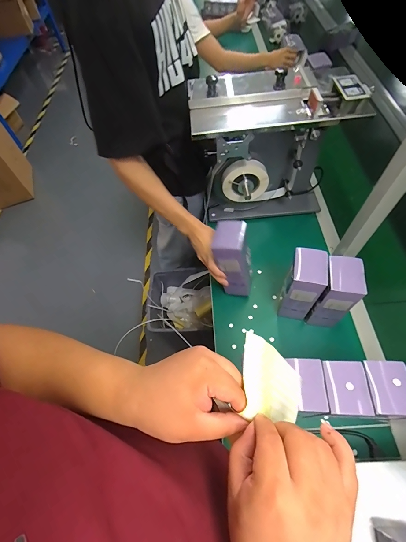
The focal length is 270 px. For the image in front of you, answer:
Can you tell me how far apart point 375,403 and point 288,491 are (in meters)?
0.316

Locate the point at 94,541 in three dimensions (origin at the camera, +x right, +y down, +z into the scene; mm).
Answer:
(-72, 179, 179)

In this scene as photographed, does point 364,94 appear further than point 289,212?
No

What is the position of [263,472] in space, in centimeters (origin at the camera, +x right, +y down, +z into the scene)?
(4.5, 14.9, 20.1)

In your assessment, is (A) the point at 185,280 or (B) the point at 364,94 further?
(A) the point at 185,280

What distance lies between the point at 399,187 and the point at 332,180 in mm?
378

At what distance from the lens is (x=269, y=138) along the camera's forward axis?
71.4cm

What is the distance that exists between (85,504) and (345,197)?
3.083 feet

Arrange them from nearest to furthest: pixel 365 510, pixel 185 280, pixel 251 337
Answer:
pixel 251 337, pixel 365 510, pixel 185 280

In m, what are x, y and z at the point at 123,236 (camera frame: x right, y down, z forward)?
(-0.559, -0.241, 1.913)

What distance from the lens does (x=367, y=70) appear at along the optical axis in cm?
146.3

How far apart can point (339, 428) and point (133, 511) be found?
50.4 centimetres

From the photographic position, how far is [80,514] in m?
0.184

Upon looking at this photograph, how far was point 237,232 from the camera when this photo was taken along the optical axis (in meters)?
0.583

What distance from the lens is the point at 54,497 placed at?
179 millimetres

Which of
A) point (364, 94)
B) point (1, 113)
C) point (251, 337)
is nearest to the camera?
point (251, 337)

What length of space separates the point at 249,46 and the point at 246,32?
0.231 ft

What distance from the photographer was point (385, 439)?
0.534 metres

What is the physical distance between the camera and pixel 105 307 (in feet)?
7.092

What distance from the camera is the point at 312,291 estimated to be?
55.3cm

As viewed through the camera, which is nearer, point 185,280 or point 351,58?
point 185,280

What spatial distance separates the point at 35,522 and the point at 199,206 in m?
0.789

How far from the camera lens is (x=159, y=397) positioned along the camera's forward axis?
252 millimetres
